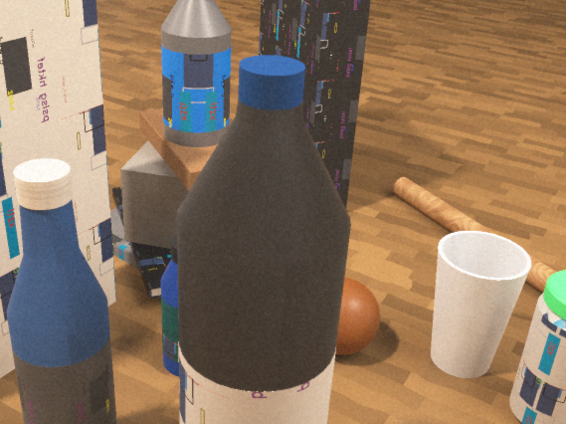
Q: Along the viewing direction, how far away is the bottle near (59, 323) in centimetres? Tell me briefly.
A: The bottle near (59, 323) is at a depth of 41.5 centimeters.
Q: How far away does the cup near (473, 299) sit from the point where this was shot in centimetres? Answer in a sentence.
A: Relative to the camera, the cup near (473, 299) sits at a depth of 56.3 centimeters.
Q: Is the distance from the camera to the surface at (256, 228) smaller than the distance from the camera to the surface at (554, 93)? Return a boolean.
A: true
Q: Who's farther from the camera here, the surface at (503, 257) or the surface at (329, 317)? Answer in a sentence.
A: From the camera's viewpoint, the farther of the surface at (503, 257) and the surface at (329, 317) is the surface at (503, 257).
Q: How far does the surface at (536, 151) lie from the point of view of this shot in centimetres? Answer in a sentence.
A: Along the camera's viewing axis, the surface at (536, 151) is 105.0 centimeters out.
Q: How far away does the surface at (165, 85) sit from the point where this was shot in centimetres? Answer in a sentence.
A: The picture puts the surface at (165, 85) at a depth of 66.6 centimeters.
Q: What depth does the camera see the surface at (258, 294) at in centimetres? Answer in a sentence.
A: The camera is separated from the surface at (258, 294) by 33.3 centimeters.
Q: How far is it from the surface at (165, 85) over to the surface at (554, 93) in centimetres? Answer in a sentence.
A: The estimated distance from the surface at (554, 93) to the surface at (165, 85) is 86.8 centimeters.
